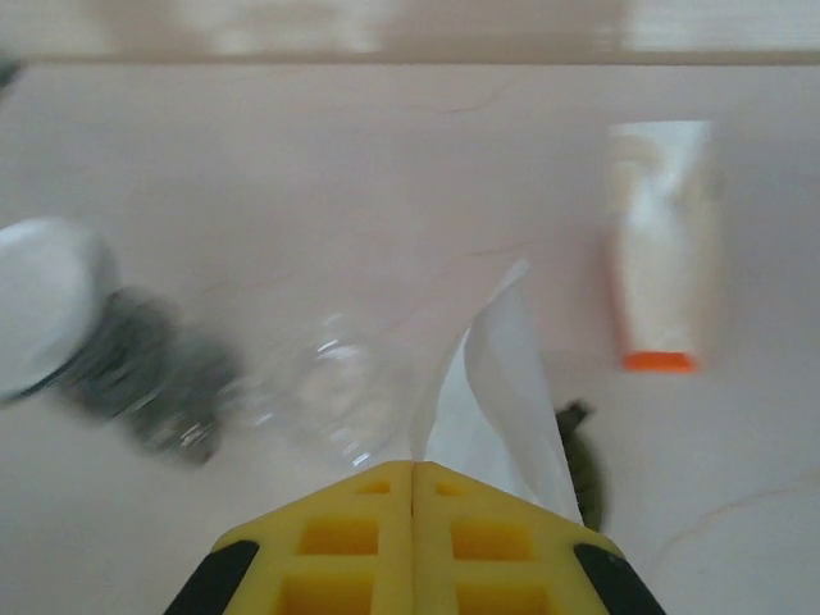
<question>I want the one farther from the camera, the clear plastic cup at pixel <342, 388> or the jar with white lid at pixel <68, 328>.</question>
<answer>The clear plastic cup</answer>
